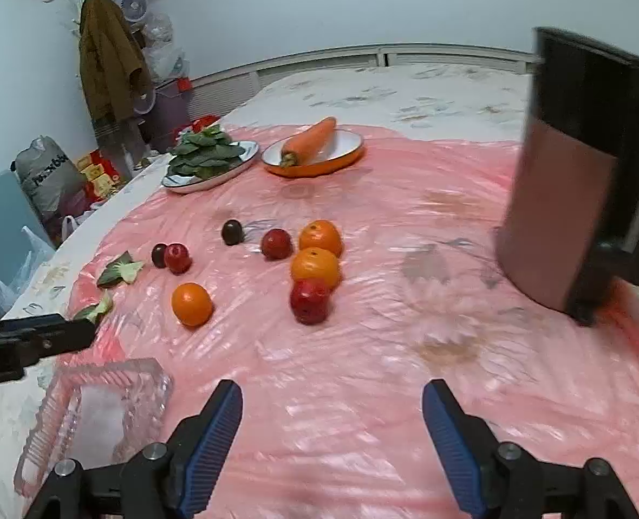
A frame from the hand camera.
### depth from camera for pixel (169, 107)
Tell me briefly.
It's roughly 189.6 cm from the lens.

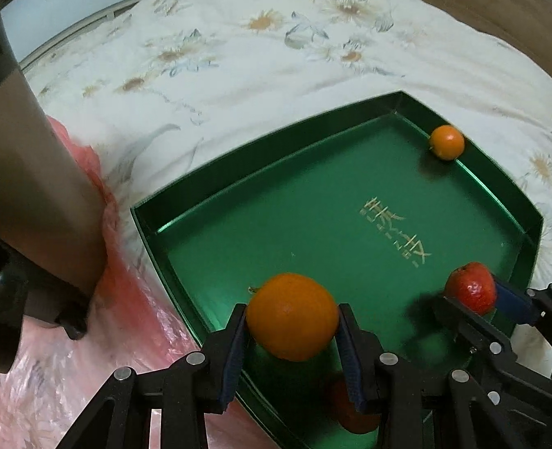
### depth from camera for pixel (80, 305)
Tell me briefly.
It's roughly 13.4 cm from the lens.

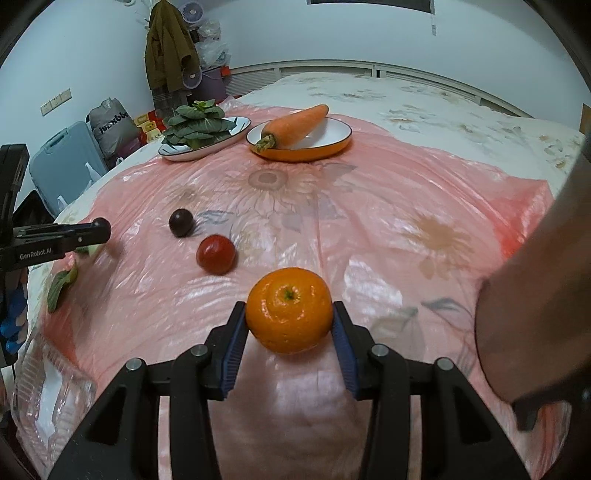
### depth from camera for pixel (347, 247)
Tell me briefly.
It's roughly 18.3 cm from the lens.

